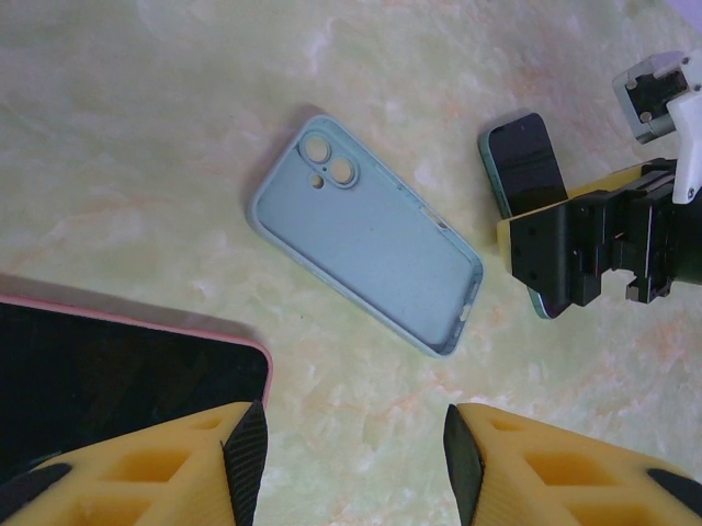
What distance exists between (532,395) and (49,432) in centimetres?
28.7

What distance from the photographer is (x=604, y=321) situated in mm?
367

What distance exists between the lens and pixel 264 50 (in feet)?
0.736

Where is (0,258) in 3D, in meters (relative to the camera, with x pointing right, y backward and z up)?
(-0.131, -0.159, 0.002)

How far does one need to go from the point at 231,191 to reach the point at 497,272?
0.190 metres

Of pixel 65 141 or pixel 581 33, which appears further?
pixel 581 33

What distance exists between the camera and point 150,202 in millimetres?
188

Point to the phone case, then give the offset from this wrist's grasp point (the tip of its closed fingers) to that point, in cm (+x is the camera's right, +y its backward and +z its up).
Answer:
(361,235), offset (0.5, -14.6, 4.5)

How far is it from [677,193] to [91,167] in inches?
11.04

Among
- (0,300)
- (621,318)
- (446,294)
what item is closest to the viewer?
(0,300)

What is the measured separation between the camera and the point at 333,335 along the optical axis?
0.229m

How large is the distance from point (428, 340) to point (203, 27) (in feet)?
0.678

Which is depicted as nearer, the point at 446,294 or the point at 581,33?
the point at 446,294

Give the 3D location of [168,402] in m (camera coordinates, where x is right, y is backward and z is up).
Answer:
(-0.075, -0.175, -0.057)

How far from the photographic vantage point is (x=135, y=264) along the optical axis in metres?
0.183

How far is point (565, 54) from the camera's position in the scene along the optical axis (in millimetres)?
376

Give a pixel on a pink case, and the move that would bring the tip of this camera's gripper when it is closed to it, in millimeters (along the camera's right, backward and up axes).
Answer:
(110, 373), offset (-94, -70, -13)

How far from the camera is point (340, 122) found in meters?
0.244

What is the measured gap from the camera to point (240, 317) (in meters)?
0.204
